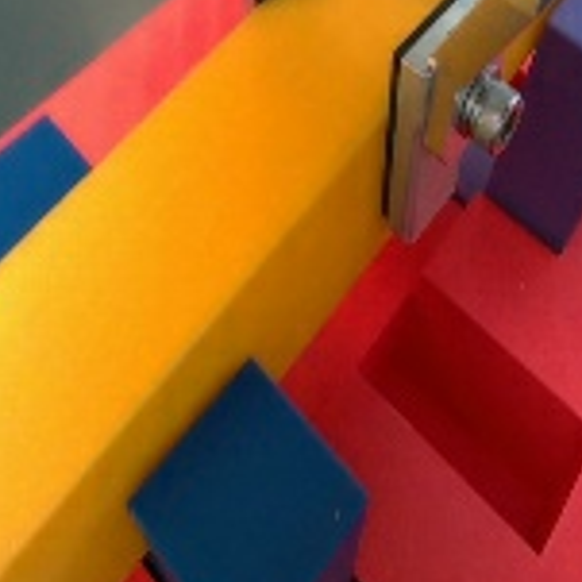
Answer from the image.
Query: Is it the spot at pixel (398, 294) or the bar seen at (144, 275) that's farther from the camera?
Result: the spot at pixel (398, 294)
Query: Give me the range from the camera to the spot at pixel (40, 183).
Result: 13 centimetres
Query: Estimate the camera's range to the spot at pixel (186, 549).
Result: 10 centimetres
Query: How far do you reckon the spot at pixel (291, 472) is from the bar seen at (144, 275)?
Result: 4 centimetres
